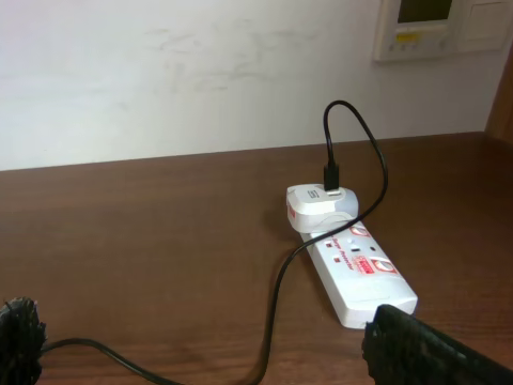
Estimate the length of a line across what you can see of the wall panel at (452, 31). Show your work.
Actual span ~ 21.9 cm
Edge pixels: (376, 31), (509, 31)
Span in pixels = 509 - 376 = 133 px
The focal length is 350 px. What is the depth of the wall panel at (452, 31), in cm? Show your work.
Distance from the camera = focal length * actual span / span in pixels = 350 * 21.9 / 133 = 57.6 cm
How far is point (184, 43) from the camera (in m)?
0.535
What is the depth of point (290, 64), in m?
0.562
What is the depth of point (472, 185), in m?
0.476
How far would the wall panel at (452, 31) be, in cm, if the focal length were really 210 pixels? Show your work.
Distance from the camera = focal length * actual span / span in pixels = 210 * 21.9 / 133 = 34.6 cm
